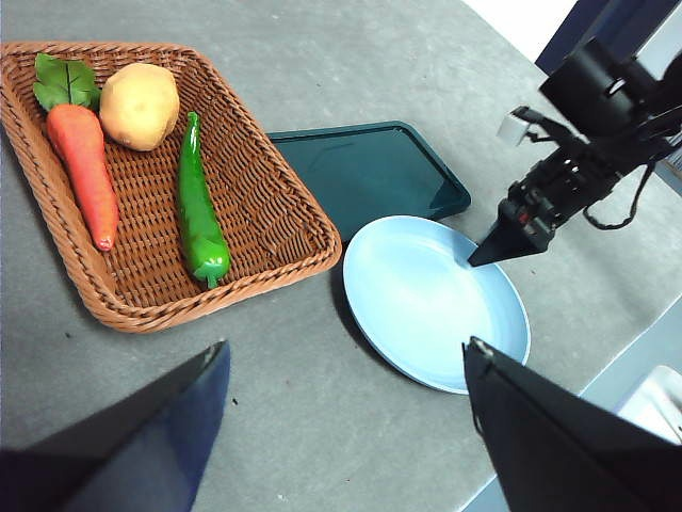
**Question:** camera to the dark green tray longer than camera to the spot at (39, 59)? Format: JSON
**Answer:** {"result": true}

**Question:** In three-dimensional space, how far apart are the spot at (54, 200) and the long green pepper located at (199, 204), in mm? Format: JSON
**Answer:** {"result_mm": 104}

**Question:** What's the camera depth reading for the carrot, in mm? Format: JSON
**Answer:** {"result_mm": 372}

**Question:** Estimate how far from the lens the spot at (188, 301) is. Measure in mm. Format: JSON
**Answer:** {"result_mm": 311}

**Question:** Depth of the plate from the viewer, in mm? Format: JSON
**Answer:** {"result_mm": 487}

